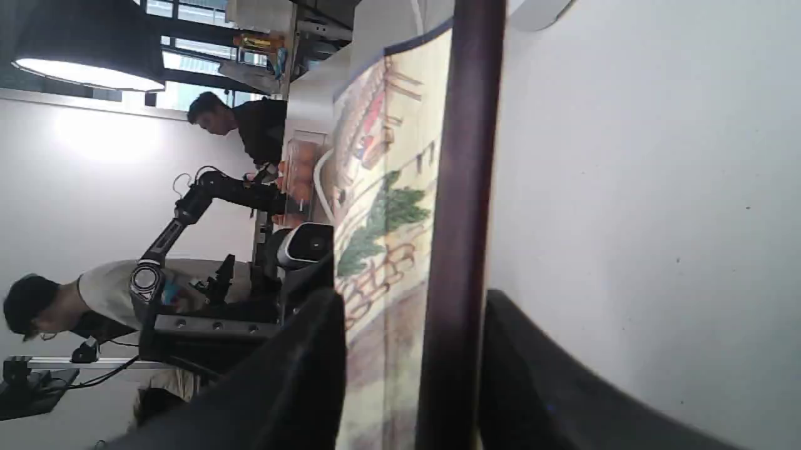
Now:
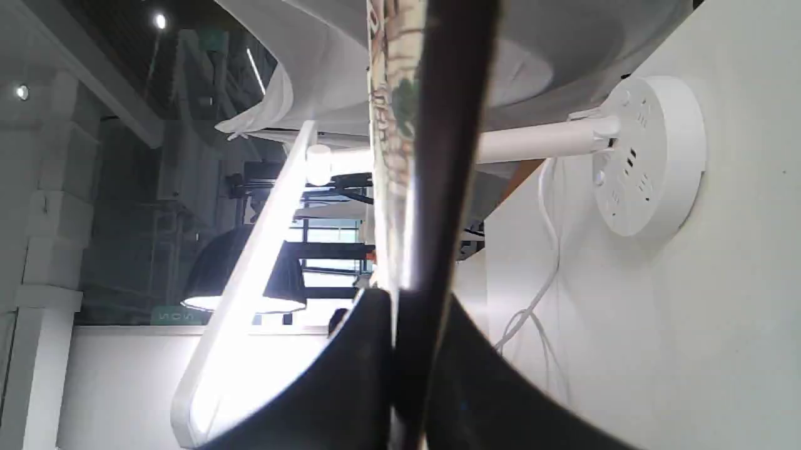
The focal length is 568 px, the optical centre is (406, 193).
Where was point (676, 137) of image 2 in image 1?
out of view
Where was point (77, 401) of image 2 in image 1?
out of view
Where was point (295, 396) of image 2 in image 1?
on the gripper
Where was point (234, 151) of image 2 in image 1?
out of view
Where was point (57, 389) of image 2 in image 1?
out of view
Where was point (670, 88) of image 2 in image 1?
out of view
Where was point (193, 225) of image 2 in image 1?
out of view
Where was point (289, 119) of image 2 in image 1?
out of view
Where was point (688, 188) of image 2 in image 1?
out of view
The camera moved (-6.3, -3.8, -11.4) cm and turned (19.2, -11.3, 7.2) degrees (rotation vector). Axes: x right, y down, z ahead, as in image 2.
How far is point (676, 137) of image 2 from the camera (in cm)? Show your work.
In image 1: out of view, so can't triangulate
Depth ≈ 45.2 cm
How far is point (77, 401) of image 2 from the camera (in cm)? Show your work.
In image 1: out of view, so can't triangulate
Depth ≈ 355.9 cm
